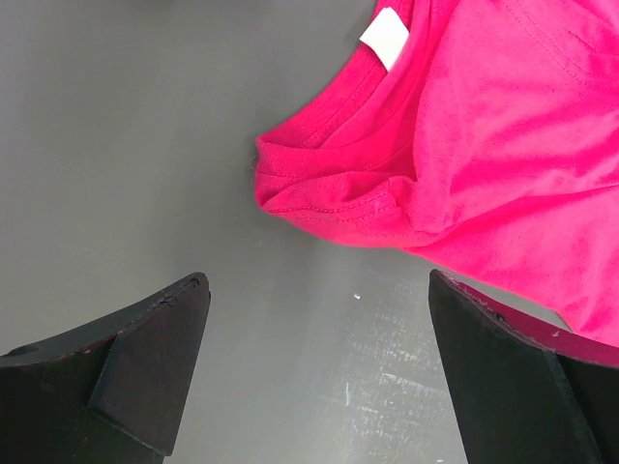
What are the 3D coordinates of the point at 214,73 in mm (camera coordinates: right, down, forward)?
(-60, -95, 224)

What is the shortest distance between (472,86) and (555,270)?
0.129 metres

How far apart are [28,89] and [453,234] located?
0.262 m

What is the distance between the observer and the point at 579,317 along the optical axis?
0.802 feet

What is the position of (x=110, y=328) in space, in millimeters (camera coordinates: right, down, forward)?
(-49, 23, 90)

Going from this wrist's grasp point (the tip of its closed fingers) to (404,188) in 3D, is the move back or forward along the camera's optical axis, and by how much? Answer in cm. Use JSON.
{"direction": "forward", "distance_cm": 4.4}

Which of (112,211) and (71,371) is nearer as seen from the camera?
(71,371)

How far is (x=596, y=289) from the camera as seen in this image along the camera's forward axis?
0.246 m

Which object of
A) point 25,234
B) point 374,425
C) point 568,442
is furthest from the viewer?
point 374,425

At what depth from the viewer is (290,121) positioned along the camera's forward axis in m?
0.226

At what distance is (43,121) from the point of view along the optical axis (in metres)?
0.212

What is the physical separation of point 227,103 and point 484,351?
0.193 meters

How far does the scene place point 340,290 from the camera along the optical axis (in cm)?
23.3

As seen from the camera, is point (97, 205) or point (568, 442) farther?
point (97, 205)

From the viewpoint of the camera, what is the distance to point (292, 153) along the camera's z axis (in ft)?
0.704

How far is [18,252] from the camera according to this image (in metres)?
0.210

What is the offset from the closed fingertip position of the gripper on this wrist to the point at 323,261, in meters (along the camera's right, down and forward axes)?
(0.005, -0.001, 0.083)

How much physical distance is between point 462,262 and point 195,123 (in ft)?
0.603

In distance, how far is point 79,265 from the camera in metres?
0.214

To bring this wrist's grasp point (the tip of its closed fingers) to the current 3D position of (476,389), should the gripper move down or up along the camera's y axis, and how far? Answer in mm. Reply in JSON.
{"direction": "down", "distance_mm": 24}

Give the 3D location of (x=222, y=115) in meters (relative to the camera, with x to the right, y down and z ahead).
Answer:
(-0.055, -0.070, 0.225)

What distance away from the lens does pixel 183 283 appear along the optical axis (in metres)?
0.129

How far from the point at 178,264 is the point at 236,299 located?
4.0 centimetres

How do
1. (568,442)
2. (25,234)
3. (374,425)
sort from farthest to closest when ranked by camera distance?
(374,425) > (25,234) > (568,442)

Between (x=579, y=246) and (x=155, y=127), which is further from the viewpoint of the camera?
(x=579, y=246)

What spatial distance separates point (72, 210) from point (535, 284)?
0.283m

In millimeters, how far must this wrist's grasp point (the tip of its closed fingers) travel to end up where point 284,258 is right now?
82
